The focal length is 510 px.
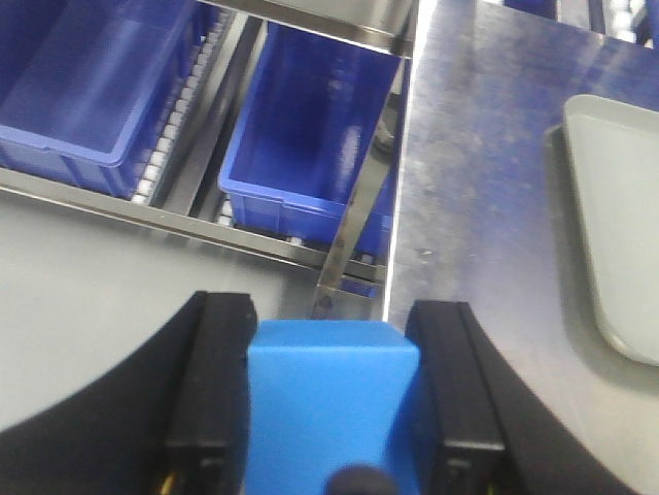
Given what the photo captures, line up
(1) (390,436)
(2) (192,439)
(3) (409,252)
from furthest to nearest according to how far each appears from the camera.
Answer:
1. (3) (409,252)
2. (1) (390,436)
3. (2) (192,439)

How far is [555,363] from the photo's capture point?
0.305 m

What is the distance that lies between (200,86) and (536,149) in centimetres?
81.8

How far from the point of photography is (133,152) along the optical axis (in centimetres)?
87.0

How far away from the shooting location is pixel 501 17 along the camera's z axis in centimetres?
50.6

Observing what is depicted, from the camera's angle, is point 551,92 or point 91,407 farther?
point 551,92

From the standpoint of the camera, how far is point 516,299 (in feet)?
1.073

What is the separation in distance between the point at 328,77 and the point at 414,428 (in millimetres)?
1108

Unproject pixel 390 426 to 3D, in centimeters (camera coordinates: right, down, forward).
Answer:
(1.4, 4.0, 10.1)

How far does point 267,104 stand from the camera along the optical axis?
3.364 feet

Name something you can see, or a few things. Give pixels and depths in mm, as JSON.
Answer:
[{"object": "blue block", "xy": [331, 411], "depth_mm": 99}, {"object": "shiny steel table", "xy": [484, 205], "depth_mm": 367}]

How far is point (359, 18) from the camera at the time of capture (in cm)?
57.7

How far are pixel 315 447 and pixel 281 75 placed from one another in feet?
3.505

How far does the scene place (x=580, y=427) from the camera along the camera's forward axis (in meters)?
0.284

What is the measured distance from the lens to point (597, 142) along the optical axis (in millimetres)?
419

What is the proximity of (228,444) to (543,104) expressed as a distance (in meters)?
0.442

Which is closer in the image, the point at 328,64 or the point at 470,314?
the point at 470,314

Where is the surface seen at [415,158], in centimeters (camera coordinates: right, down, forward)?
(7.2, -4.9, 38.0)
